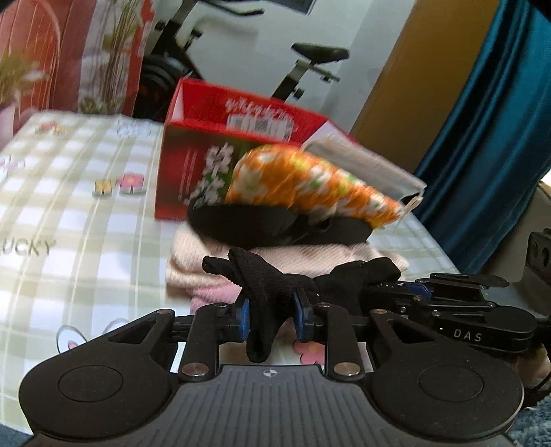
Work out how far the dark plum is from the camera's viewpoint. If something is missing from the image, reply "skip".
skip

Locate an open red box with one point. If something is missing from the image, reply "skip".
(193,165)

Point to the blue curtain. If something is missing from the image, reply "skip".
(482,137)

